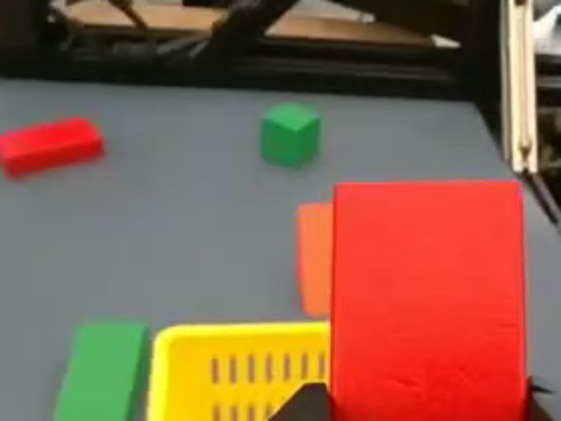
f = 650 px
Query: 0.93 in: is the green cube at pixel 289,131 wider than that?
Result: yes
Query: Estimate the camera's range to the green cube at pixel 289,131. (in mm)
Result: ~426 mm
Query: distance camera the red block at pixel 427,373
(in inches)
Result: ~4.3 in
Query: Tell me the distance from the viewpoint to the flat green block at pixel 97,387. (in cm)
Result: ~27.3 cm
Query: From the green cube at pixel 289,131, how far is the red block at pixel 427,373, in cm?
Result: ~34.7 cm
